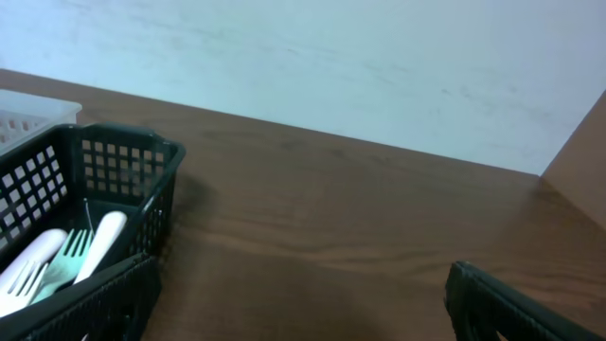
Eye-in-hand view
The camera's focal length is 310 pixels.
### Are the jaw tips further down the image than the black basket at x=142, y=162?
yes

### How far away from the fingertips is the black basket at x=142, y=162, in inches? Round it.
11 in

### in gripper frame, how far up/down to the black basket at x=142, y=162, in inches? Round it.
down: 2 in

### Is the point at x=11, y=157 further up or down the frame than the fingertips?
up

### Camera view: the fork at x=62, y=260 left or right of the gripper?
left

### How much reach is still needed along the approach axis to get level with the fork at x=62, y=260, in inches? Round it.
5 in

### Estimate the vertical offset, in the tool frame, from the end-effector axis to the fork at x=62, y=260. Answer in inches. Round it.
down: 4 in

